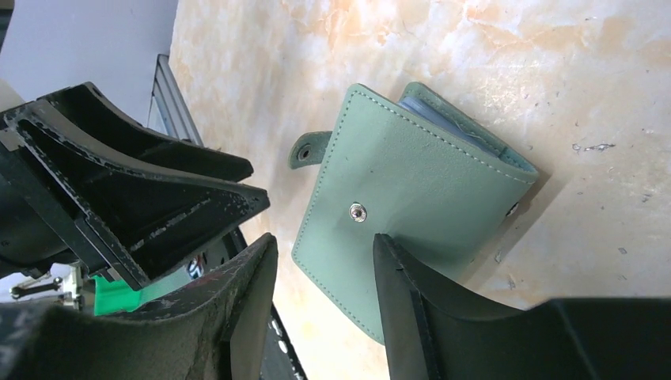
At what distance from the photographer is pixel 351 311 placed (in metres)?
0.17

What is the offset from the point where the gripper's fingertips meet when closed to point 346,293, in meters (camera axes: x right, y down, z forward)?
(0.010, 0.030, 0.022)

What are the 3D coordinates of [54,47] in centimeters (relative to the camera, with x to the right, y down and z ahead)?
(-39.6, -20.3, 47.7)

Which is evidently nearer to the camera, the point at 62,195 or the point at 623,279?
the point at 623,279

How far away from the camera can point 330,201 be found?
0.16m

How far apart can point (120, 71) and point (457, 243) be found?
0.60 m

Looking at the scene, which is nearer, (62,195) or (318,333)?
(62,195)

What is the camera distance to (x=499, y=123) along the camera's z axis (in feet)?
0.45

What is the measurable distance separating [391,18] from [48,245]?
0.712 ft

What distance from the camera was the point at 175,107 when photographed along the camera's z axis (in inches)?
19.31

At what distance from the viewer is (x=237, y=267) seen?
0.10 meters

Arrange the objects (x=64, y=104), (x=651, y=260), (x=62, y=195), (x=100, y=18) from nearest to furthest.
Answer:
(x=651, y=260), (x=62, y=195), (x=64, y=104), (x=100, y=18)

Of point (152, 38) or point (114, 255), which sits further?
point (152, 38)

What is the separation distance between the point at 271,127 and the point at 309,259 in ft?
0.45

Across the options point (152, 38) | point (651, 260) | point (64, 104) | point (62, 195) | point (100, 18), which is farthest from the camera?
point (152, 38)

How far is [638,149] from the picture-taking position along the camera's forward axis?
103mm

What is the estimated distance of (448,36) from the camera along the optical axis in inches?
5.99

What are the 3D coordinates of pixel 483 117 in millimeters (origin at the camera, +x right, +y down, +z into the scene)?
(61, -31, 141)

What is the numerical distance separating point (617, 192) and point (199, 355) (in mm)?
127

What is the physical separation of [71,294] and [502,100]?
10.262 ft

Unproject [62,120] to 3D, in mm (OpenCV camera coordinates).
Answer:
(-120, -31, 149)

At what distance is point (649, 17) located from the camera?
101 mm

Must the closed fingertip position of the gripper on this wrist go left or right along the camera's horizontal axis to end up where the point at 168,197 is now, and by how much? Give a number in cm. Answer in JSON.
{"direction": "left", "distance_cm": 8.5}

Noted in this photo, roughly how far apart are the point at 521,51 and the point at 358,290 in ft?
0.40

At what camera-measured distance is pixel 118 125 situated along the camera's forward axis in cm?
21.8

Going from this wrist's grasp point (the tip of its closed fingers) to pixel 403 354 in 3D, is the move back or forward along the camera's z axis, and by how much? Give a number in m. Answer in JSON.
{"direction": "back", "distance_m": 0.055}

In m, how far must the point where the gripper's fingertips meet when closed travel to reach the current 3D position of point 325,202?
0.02
